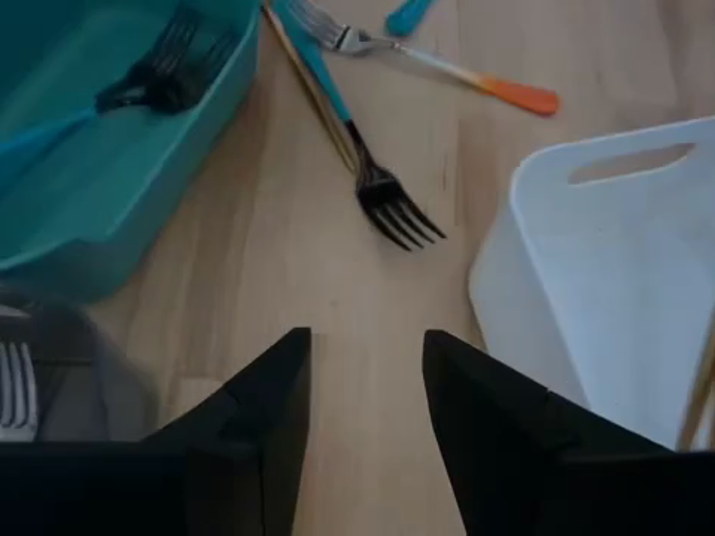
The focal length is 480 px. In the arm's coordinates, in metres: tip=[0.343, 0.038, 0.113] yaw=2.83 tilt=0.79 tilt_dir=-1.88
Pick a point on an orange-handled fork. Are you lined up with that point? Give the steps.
Orange-handled fork: pixel (340, 37)
Spot straight below the gripper: (356, 429)
Gap right in the image ≈ -0.005 m
Gap up in the image ≈ 0.232 m
Image right, in the arm's axes = (cos(yaw), sin(yaw)) = (cos(2.83), sin(2.83)) = (-0.952, 0.307)
Image up, in the arm's axes = (-sin(yaw), cos(yaw)) = (-0.307, -0.952)
Move = gap right × image right + gap up × image up = -0.005 × (-0.952, 0.307) + 0.232 × (-0.307, -0.952) = (-0.066, -0.222) m
Goal = tip + move = (0.343, 0.038) + (-0.066, -0.222) = (0.277, -0.184) m
Length of the move = √((-0.066)² + (-0.222)²) = 0.232 m
Lined up (within 0.02 m)? 0.232 ≥ 0.02, so no
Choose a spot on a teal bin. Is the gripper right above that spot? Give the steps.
Teal bin: pixel (85, 209)
Spot straight below the gripper: (356, 429)
Gap right in the image ≈ -0.140 m
Gap up in the image ≈ 0.108 m
Image right, in the arm's axes = (cos(yaw), sin(yaw)) = (cos(2.83), sin(2.83)) = (-0.952, 0.307)
Image up, in the arm's axes = (-sin(yaw), cos(yaw)) = (-0.307, -0.952)
Move = gap right × image right + gap up × image up = -0.140 × (-0.952, 0.307) + 0.108 × (-0.307, -0.952) = (0.100, -0.146) m
Goal = tip + move = (0.343, 0.038) + (0.100, -0.146) = (0.443, -0.108) m
Length of the move = √(0.100² + (-0.146)²) = 0.177 m
Lined up (within 0.02 m)? 0.177 ≥ 0.02, so no
